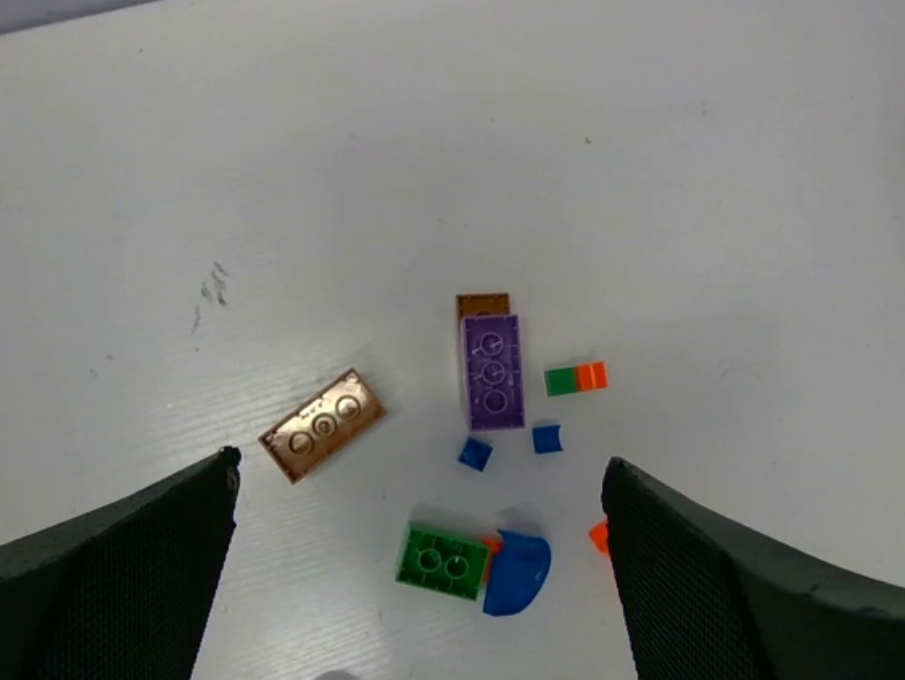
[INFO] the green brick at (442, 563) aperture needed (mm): 33
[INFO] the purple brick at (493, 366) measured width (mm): 31
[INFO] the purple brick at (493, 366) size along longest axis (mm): 63
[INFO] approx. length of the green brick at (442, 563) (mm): 48
